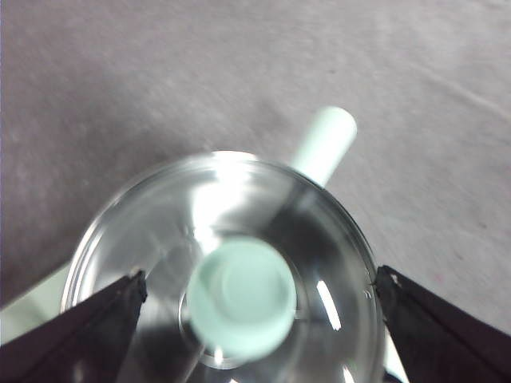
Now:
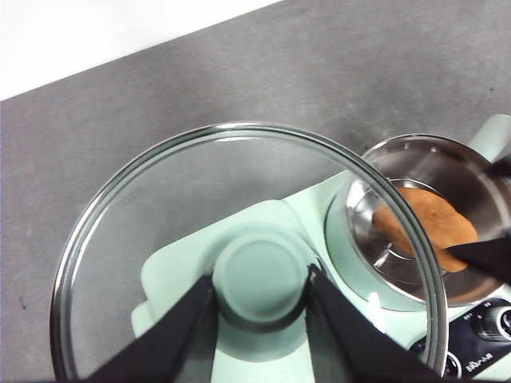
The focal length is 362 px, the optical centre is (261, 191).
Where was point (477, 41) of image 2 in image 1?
[311, 15]
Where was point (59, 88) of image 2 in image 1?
out of view
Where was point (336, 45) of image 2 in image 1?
[129, 33]
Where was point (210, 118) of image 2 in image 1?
out of view
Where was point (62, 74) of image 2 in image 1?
out of view
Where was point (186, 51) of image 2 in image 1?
out of view
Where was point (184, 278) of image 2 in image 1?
out of view
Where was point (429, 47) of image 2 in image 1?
[254, 27]
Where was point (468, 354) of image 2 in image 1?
out of view
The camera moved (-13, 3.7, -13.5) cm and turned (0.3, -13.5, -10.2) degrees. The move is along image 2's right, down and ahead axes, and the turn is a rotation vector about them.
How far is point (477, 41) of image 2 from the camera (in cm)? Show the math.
Same point in image 1: (311, 15)
Lens distortion: small
With the camera's turn undone = (311, 15) rotated by (-0.3, 13.5, 10.2) degrees = (435, 25)
Shift in x = 435 - 477 = -42 px
Pixels from centre = 435 - 261 = 174 px
Depth = (focal length × move right - pixels from centre × move ahead) / shift = (362 × (-13) - 174 × (-13.5)) / (-42) = (-4706 - (-2349)) / (-42) = -2357 / (-42) = 56.1 cm
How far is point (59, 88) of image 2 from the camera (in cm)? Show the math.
Same point in image 1: out of view, so can't triangulate
Depth ≈ 51.4 cm
